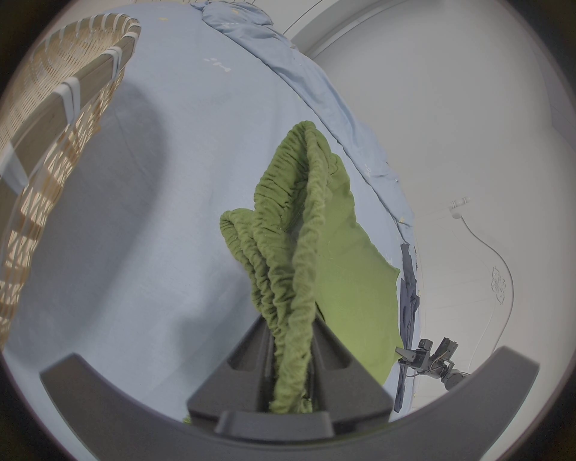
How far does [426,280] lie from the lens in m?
0.796

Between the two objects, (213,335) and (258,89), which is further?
(258,89)

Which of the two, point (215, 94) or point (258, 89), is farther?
point (258, 89)

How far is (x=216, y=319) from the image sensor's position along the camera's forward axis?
0.312 ft

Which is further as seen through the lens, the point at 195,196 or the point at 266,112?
the point at 266,112

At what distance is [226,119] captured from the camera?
0.488 ft

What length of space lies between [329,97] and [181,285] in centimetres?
54.7

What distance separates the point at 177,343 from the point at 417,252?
1369mm

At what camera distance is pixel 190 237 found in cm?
10.0

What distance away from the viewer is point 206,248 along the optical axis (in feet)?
0.347

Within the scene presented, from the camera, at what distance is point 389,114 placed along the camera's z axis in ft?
3.171

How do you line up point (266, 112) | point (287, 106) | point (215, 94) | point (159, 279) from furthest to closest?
point (287, 106), point (266, 112), point (215, 94), point (159, 279)

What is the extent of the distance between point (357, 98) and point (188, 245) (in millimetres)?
1551

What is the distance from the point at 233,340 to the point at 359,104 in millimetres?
1598

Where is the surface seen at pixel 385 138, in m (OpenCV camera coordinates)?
(0.911, -0.854, 1.161)

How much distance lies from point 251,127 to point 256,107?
0.054 meters

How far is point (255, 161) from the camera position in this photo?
0.531ft

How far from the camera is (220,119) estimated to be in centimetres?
14.3

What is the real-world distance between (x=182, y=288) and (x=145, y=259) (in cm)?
3.1

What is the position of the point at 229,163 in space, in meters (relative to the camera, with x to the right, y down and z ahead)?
(-0.056, -0.065, 0.138)

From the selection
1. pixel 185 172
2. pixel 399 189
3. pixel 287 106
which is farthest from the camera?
pixel 399 189

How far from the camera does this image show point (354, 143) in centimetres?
42.1

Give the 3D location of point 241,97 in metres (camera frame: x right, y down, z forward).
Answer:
(-0.067, -0.192, 0.176)
